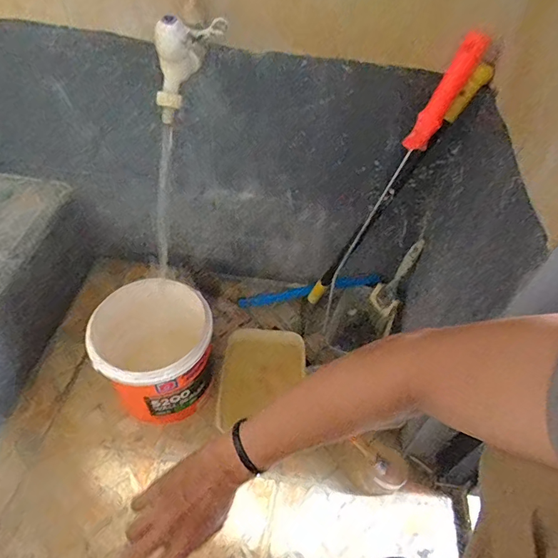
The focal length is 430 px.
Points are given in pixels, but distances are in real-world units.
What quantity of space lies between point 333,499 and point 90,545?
367 mm

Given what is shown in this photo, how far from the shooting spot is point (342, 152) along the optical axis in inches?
28.08

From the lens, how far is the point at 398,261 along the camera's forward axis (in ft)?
2.738

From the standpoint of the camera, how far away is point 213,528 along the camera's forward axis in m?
0.481

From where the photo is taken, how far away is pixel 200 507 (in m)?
0.476

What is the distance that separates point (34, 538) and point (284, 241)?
63.8 cm

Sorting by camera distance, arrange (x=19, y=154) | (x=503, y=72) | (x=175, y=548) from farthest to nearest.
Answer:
(x=19, y=154) → (x=503, y=72) → (x=175, y=548)

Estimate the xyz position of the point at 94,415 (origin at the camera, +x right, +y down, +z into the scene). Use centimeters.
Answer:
(-32.3, 23.8, 75.7)

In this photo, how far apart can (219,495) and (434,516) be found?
1.254 feet

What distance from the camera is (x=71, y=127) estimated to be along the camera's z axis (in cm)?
74.5

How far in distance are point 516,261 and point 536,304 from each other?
0.050 metres

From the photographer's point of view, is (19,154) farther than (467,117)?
Yes

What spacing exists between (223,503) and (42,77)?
682mm

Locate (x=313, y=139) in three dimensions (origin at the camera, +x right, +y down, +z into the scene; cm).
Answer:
(5.7, -22.8, 70.8)

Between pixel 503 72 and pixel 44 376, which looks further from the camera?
pixel 44 376

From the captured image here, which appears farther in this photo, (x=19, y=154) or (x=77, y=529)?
(x=19, y=154)

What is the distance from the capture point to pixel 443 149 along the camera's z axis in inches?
26.32

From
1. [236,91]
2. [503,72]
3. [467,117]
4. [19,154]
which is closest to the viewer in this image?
[503,72]

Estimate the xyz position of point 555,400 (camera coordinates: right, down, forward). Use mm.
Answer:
(151, 66, 235)

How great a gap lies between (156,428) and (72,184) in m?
0.488

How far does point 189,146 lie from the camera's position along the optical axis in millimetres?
760

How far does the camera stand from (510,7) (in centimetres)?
56.4

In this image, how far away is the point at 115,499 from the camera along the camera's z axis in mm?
671
